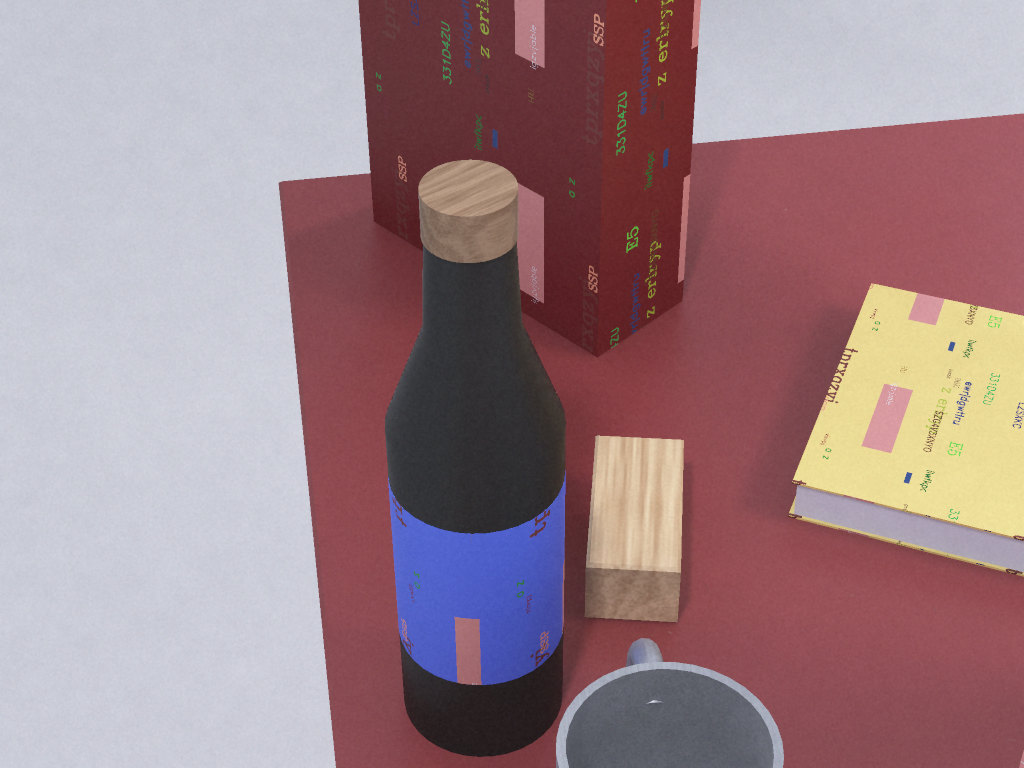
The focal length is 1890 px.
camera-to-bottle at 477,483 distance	60.4 cm
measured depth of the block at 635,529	73.9 cm
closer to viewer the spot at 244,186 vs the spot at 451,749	the spot at 451,749
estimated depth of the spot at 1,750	168.7 cm
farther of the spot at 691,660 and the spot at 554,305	the spot at 554,305
